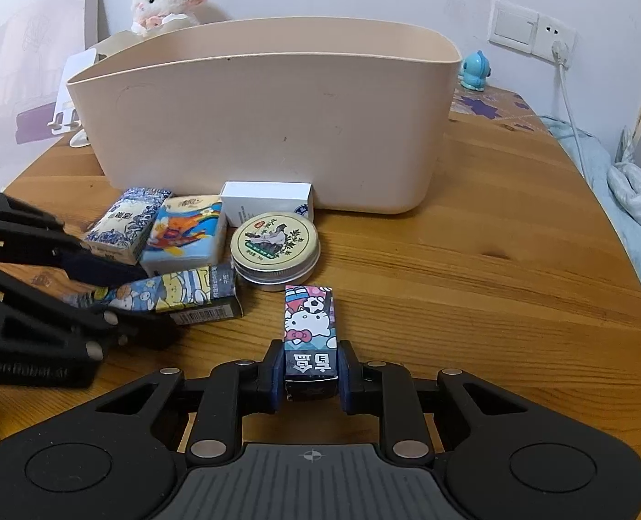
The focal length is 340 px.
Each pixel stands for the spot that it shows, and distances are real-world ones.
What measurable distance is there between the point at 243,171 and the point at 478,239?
17.2 centimetres

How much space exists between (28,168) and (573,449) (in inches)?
23.01

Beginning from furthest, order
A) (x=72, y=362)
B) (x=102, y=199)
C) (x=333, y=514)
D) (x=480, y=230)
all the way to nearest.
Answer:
(x=102, y=199)
(x=480, y=230)
(x=72, y=362)
(x=333, y=514)

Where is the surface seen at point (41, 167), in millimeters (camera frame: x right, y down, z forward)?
(-379, -130, 340)

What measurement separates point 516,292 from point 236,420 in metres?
0.198

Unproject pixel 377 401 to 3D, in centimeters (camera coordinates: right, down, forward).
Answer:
(1.7, 4.1, 9.3)

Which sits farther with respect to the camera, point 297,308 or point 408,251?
point 408,251

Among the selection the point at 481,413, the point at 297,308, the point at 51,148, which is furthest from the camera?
the point at 51,148

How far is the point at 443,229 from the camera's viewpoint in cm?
23.9

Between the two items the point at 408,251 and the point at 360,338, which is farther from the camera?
the point at 408,251

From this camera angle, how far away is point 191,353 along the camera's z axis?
170mm

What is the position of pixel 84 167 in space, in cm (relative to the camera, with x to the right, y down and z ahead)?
(-27.4, -11.0, 32.1)

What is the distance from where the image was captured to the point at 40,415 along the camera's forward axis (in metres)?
0.133

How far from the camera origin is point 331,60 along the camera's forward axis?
15.2cm

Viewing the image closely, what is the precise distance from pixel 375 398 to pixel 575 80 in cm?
71.9

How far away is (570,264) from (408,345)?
16.0 centimetres

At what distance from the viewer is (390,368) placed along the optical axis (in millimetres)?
96

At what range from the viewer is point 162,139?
7.99 inches

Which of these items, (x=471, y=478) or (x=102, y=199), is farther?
(x=102, y=199)

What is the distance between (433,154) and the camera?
20.4 centimetres

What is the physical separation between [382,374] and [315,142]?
145mm

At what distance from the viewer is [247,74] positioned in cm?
16.1

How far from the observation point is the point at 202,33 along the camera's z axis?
1.013 ft
